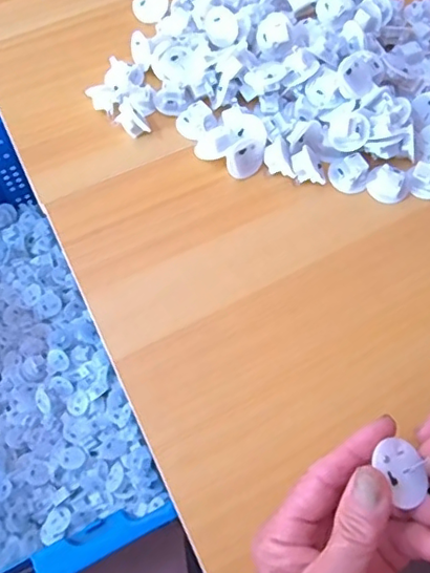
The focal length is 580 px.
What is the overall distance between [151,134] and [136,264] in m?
0.118

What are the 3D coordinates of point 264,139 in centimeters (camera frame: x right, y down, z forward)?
(3.9, -11.6, 44.3)

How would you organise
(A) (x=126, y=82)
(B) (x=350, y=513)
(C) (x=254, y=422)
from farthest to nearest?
1. (A) (x=126, y=82)
2. (C) (x=254, y=422)
3. (B) (x=350, y=513)

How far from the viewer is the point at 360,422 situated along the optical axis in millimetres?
379

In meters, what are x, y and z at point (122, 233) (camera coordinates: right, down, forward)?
(-0.068, -0.041, 0.436)

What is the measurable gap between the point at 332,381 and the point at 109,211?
0.205 m

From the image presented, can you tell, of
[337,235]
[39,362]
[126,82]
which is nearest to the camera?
[337,235]

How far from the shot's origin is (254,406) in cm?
37.8

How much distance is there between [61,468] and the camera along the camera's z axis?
0.805 metres

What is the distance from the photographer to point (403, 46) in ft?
1.612

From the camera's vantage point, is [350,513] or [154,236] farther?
[154,236]

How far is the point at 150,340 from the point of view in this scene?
39.6cm

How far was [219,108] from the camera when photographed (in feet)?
1.547

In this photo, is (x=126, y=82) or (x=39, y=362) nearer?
(x=126, y=82)

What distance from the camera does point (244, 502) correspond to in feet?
1.164

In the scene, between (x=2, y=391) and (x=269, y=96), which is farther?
(x=2, y=391)

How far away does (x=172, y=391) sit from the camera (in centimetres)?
38.1

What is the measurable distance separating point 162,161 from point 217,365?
17.6cm

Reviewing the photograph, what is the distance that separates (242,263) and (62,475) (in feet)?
1.707

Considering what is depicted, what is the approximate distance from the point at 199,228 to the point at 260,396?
13.1cm

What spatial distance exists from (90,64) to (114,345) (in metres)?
0.268

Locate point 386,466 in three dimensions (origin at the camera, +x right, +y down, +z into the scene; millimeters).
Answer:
(86, 89, 298)

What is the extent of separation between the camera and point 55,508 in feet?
2.627
